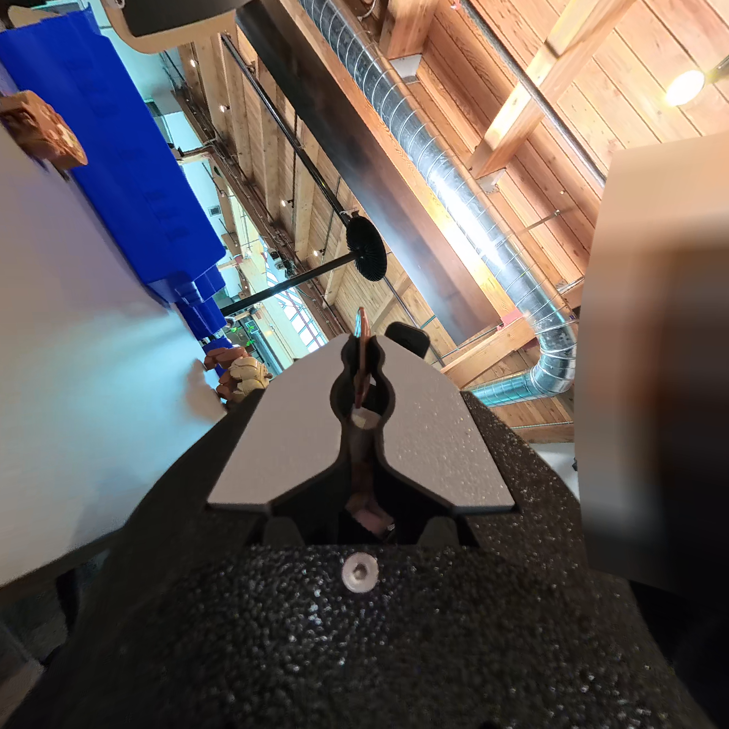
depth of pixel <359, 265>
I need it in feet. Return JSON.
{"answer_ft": 6.8}
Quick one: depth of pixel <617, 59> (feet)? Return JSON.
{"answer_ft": 5.7}
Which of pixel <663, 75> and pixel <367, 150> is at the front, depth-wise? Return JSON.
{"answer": "pixel <663, 75>"}
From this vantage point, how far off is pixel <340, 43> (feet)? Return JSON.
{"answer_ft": 7.4}
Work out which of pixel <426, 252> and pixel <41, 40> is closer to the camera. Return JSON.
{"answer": "pixel <41, 40>"}
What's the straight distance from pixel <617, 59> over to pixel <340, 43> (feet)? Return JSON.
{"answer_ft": 6.0}
